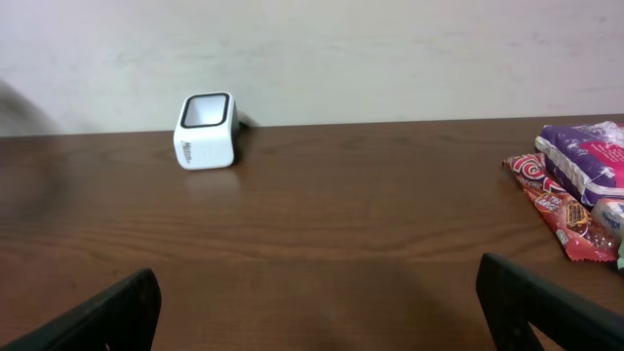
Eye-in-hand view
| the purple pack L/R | right |
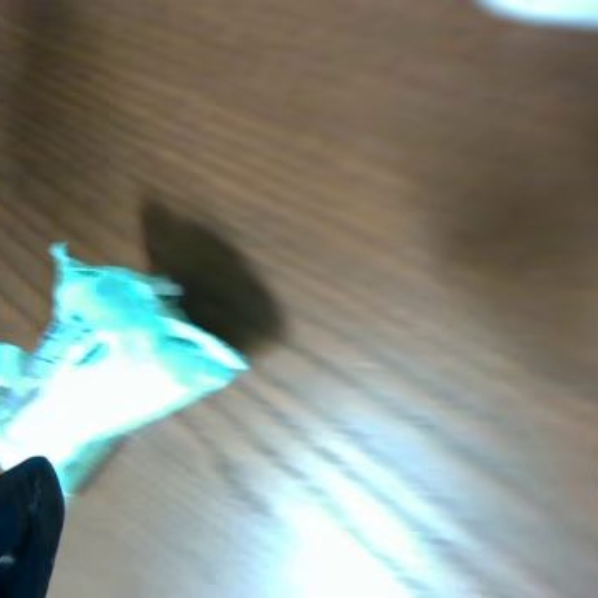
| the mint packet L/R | left |
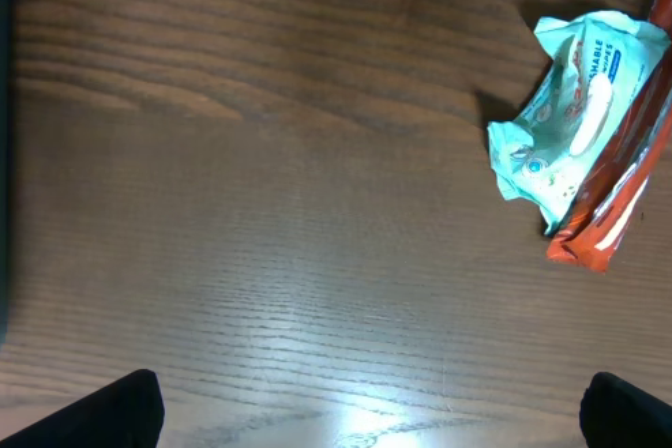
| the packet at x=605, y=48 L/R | right |
